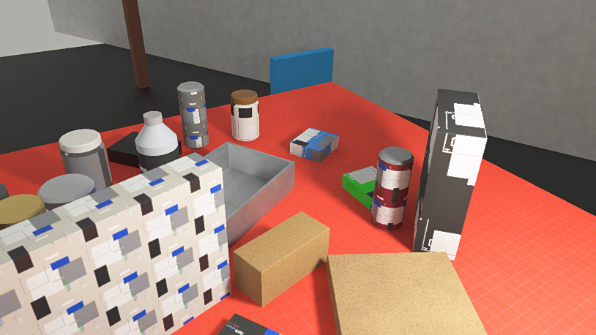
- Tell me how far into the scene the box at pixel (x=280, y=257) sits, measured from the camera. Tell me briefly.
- About 59.5 cm.
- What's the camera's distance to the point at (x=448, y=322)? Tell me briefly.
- Looks like 55.2 cm.
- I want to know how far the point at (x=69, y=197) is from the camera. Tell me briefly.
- Somewhere near 62.2 cm.
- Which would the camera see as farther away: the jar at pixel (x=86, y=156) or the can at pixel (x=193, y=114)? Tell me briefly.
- The can, it's more distant.
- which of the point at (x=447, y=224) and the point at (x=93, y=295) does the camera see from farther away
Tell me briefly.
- Farther: the point at (x=447, y=224)
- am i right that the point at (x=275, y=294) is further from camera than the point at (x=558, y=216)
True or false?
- False.
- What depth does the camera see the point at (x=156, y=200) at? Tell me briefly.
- The depth is 46.9 cm.
